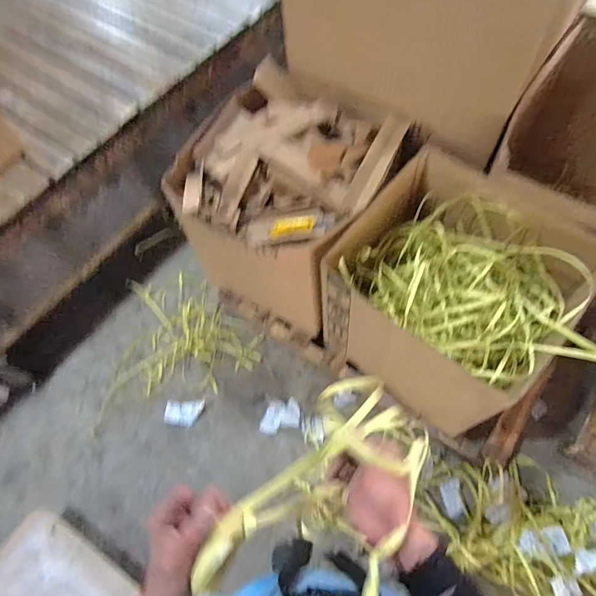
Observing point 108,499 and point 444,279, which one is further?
point 108,499

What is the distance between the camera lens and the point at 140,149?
1.616 meters

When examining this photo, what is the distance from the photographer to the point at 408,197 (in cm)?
131.0

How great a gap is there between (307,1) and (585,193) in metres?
1.309

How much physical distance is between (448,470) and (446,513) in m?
0.153

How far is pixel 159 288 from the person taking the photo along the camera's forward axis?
1878 mm

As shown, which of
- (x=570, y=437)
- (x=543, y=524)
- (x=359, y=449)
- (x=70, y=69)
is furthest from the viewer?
(x=70, y=69)

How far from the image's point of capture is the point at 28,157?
147.0cm

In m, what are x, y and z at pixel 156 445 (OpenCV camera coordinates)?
(-0.574, 0.616, 1.525)

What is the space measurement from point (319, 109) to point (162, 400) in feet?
4.133

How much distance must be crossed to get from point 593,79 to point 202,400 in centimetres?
197.0

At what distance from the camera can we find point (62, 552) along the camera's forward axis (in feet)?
4.105

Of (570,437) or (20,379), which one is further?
(20,379)

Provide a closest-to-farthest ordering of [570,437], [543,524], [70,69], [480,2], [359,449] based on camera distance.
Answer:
[359,449], [480,2], [543,524], [570,437], [70,69]

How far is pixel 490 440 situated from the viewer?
4.234ft

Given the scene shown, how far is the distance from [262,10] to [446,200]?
3.963ft

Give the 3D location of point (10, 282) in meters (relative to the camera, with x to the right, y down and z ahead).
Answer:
(-1.076, -0.041, 1.513)

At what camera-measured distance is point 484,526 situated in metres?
1.194

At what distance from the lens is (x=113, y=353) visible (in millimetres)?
1748

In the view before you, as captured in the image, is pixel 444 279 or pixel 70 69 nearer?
pixel 444 279

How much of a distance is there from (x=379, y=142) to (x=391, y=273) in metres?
0.399

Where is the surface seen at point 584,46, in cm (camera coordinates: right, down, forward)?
(105.1, -89.7, 147.3)

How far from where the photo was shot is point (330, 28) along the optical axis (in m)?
1.298
